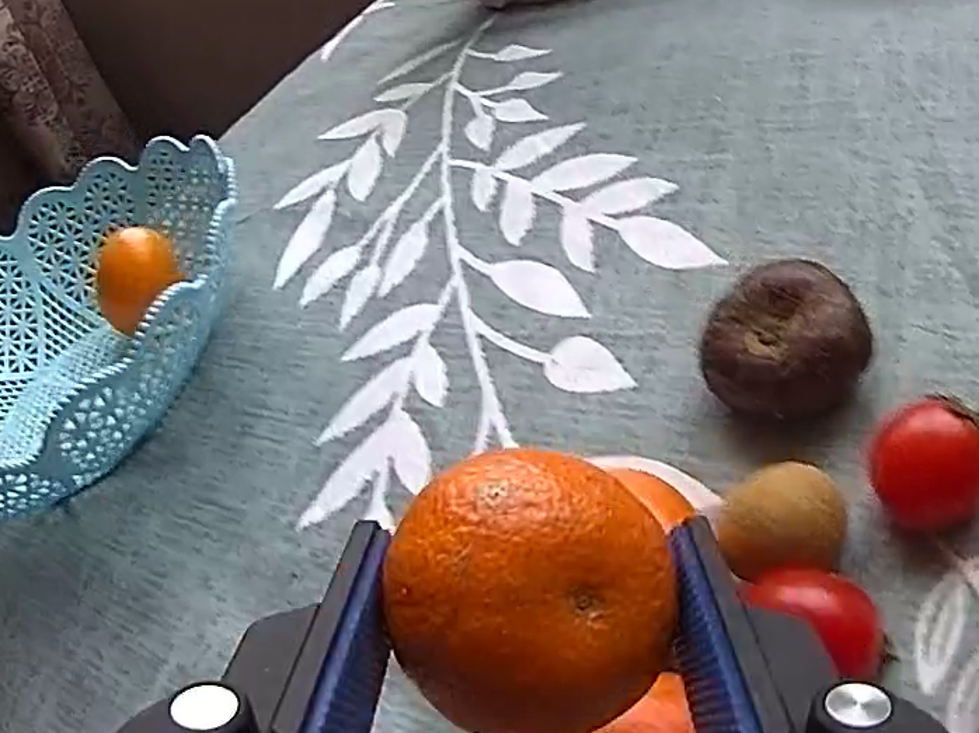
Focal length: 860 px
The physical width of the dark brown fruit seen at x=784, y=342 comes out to 4.2 cm.
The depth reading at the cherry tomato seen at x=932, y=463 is 16.2 cm.
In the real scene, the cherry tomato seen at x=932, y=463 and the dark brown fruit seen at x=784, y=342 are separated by 4.9 cm, point to point.
